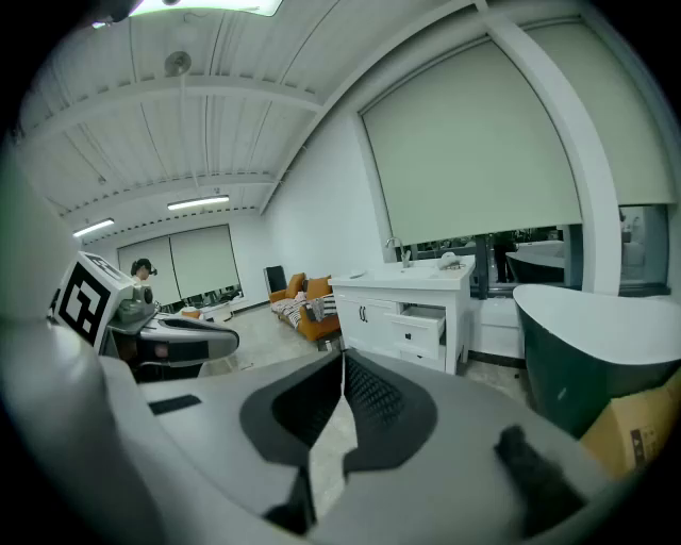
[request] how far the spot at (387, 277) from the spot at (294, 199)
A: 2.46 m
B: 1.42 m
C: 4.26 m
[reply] A
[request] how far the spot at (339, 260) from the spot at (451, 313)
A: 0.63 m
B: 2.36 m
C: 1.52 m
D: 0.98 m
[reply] C
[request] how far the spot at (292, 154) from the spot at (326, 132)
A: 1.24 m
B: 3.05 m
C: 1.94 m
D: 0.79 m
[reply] D
